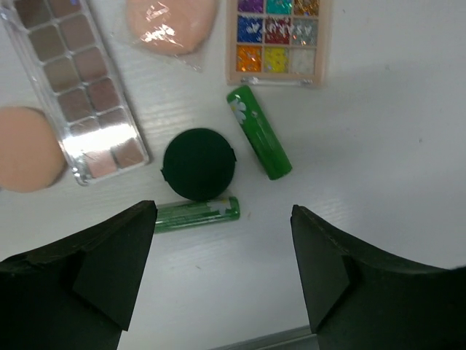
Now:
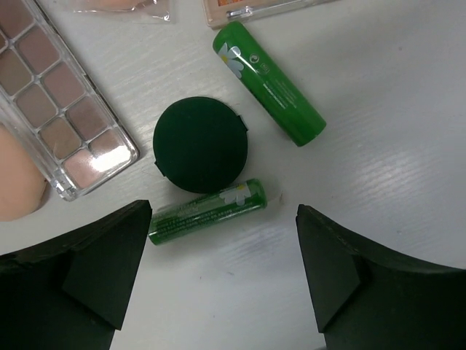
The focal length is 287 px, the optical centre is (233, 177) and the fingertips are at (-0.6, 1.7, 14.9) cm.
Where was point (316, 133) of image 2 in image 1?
[284, 173]
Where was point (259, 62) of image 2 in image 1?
[256, 116]
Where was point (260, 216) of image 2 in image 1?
[231, 225]
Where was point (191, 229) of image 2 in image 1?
[180, 225]
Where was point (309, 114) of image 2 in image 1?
[283, 159]
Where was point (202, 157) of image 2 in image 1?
[199, 173]
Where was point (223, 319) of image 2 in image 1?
[185, 304]
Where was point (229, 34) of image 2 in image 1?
[241, 93]
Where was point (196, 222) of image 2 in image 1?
[185, 220]
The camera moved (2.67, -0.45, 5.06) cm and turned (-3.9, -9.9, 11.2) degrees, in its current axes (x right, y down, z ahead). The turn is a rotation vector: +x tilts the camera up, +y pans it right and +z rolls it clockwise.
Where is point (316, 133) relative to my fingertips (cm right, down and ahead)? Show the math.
Same point in image 1: (284, 173)
Lens distortion: small
With the camera's turn undone = (284, 173) rotated by (3.9, 9.9, -11.2) degrees = (334, 137)
Disparity in x = 334 - 316 = 18 px
Pixels from centre = 334 - 233 = 101 px
Depth = (focal length * move right - pixels from centre * move ahead) / disparity = (287 * 2.67 - 101 * 5.06) / 18 = (766.29 - 511.06) / 18 = 255.23 / 18 = 14.2 cm
Right of the camera = (x - centre x) * depth / focal length = (316 - 233) * 14.2 / 287 = 4.1 cm
Down from the camera = (y - centre y) * depth / focal length = (133 - 177) * 14.2 / 287 = -2.2 cm
Offset = (right, down, depth) - fingertips = (4.1, -2.2, 14.2) - (-0.6, 1.7, 14.9) = (4.7, -3.9, -0.7) cm
Would closing now pinch that exact spot? no
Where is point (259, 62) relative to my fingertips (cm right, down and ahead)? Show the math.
Same point in image 1: (256, 116)
Lens distortion: small
With the camera's turn undone = (256, 116) rotated by (3.9, 9.9, -11.2) degrees = (293, 85)
Disparity in x = 293 - 259 = 34 px
Pixels from centre = 293 - 233 = 60 px
Depth = (focal length * move right - pixels from centre * move ahead) / disparity = (287 * 2.67 - 60 * 5.06) / 34 = (766.29 - 303.6) / 34 = 462.69 / 34 = 13.6 cm
Right of the camera = (x - centre x) * depth / focal length = (259 - 233) * 13.6 / 287 = 1.2 cm
Down from the camera = (y - centre y) * depth / focal length = (62 - 177) * 13.6 / 287 = -5.4 cm
Offset = (right, down, depth) - fingertips = (1.2, -5.4, 13.6) - (-0.6, 1.7, 14.9) = (1.8, -7.1, -1.3) cm
Would closing now pinch that exact spot? no
